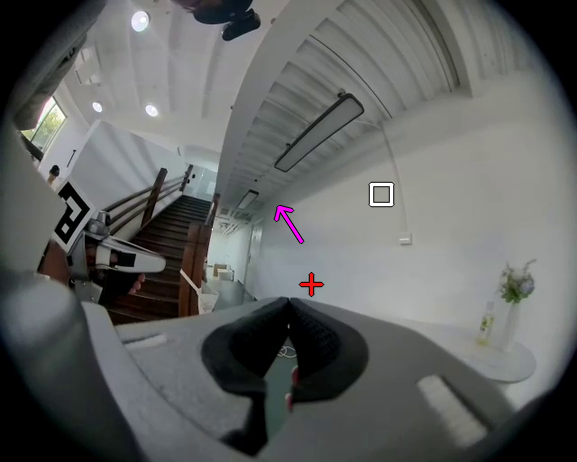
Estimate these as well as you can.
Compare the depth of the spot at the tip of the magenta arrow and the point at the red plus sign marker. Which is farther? Between the spot at the tip of the magenta arrow and the point at the red plus sign marker, the object deeper in the scene is the spot at the tip of the magenta arrow.
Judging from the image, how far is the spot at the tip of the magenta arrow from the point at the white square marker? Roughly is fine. Measured point to point, the spot at the tip of the magenta arrow and the point at the white square marker are 2.1 meters apart.
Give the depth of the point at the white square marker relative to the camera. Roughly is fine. The distance from the camera to the point at the white square marker is 1.1 meters.
